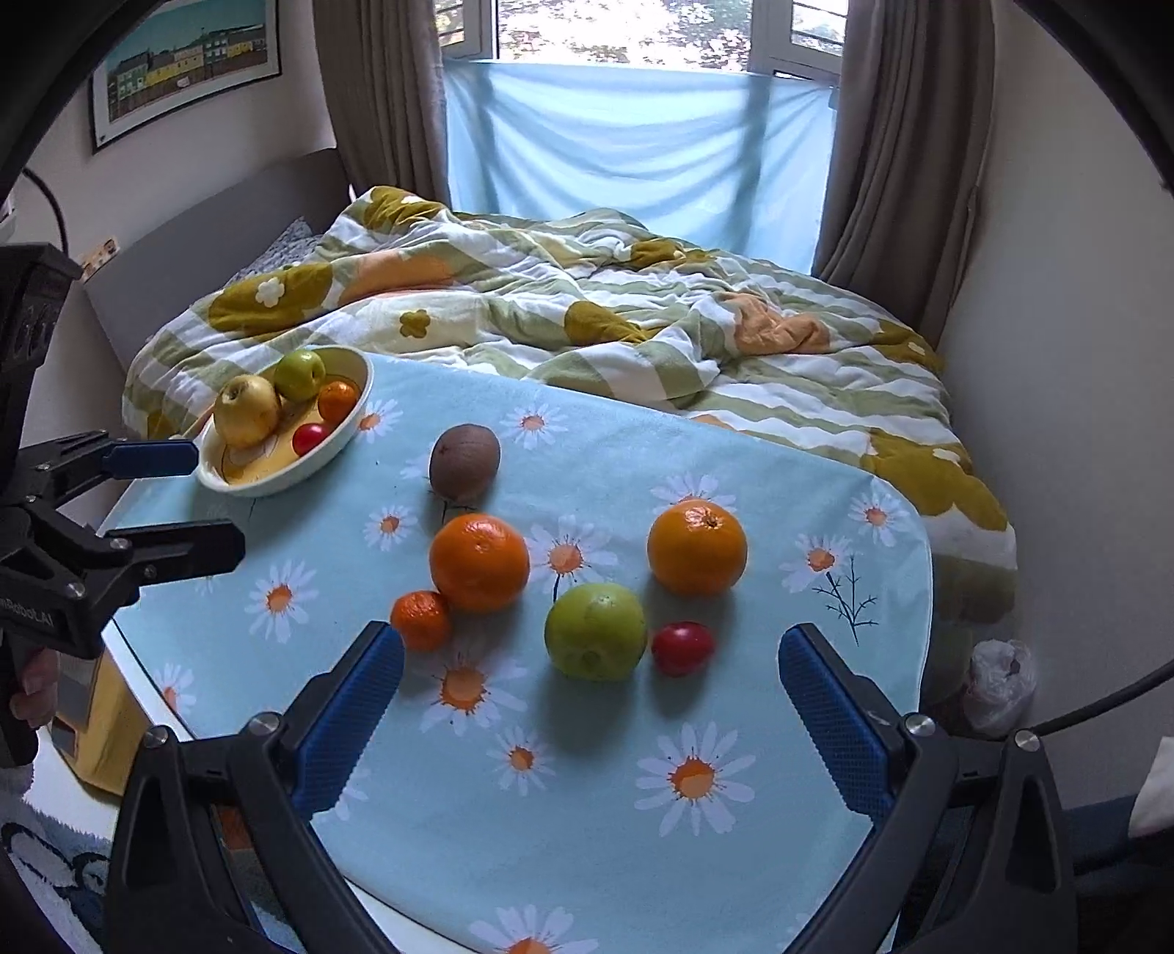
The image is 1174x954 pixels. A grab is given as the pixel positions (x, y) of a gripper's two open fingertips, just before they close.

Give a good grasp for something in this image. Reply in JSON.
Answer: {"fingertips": [[528, 637], [662, 643]]}

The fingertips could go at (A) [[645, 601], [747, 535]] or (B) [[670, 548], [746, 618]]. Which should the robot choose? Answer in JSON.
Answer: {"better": "A", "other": "finger_hits_object"}

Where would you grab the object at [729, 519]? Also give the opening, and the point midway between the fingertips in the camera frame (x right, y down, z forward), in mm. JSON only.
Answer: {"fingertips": [[630, 536], [755, 581]], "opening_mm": 82, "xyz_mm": [63, 35, 265]}

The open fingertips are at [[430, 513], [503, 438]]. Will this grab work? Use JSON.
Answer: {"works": true}

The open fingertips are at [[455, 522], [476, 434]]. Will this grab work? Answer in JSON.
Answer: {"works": true}

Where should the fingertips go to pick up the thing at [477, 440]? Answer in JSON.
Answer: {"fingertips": [[425, 471], [514, 478]]}

